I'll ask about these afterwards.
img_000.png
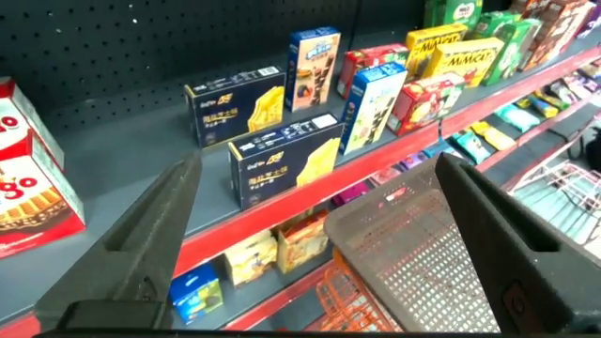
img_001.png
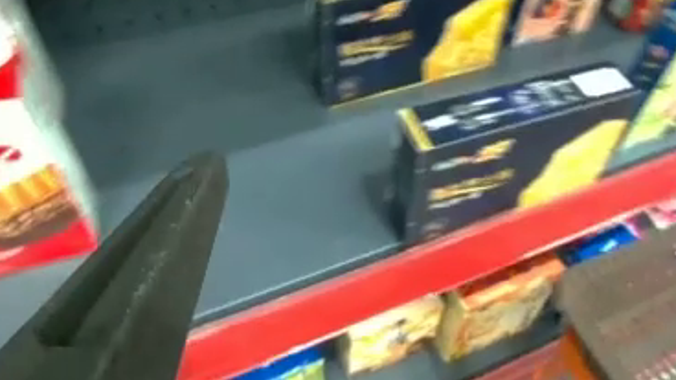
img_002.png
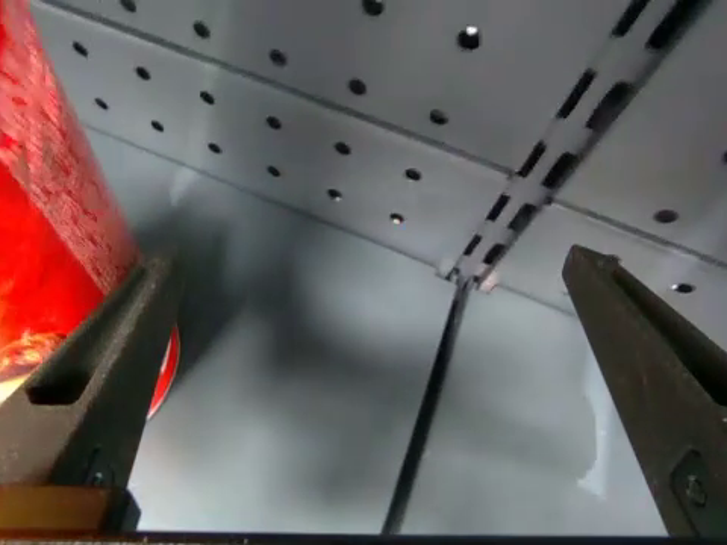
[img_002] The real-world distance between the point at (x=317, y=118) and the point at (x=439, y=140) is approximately 4 centimetres.
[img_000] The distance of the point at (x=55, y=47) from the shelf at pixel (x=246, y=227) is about 39 centimetres.
